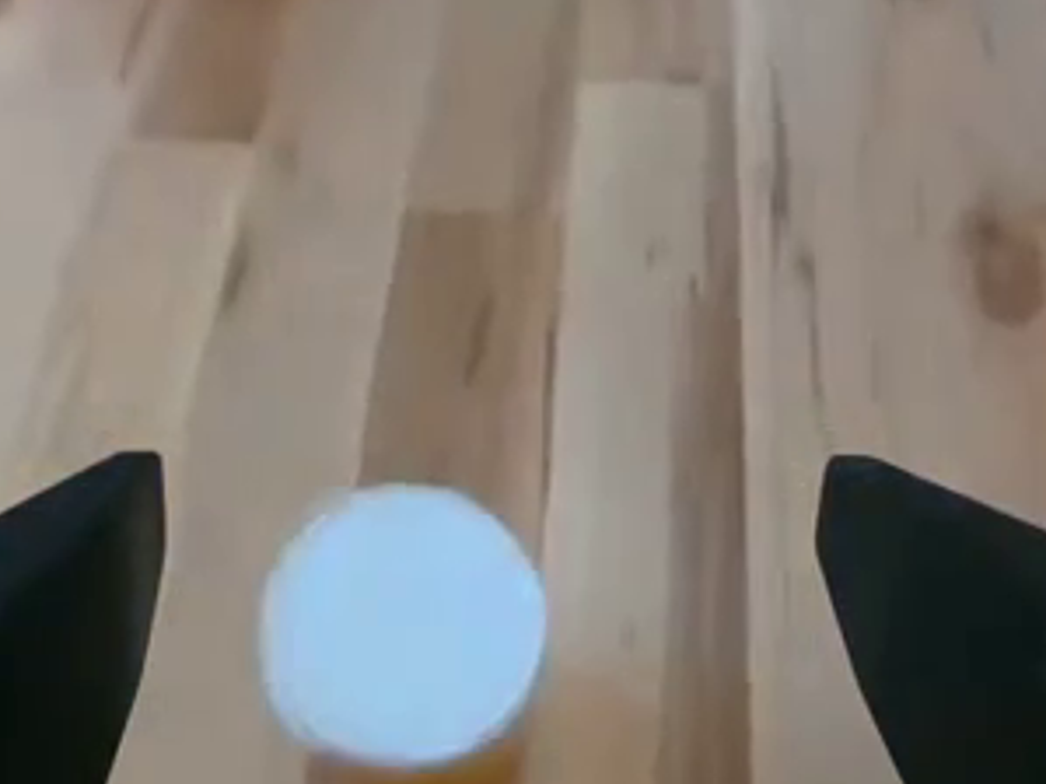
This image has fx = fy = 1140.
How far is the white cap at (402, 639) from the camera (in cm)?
17.5
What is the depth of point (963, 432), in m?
0.255
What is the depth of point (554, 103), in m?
0.314
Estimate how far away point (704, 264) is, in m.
0.283
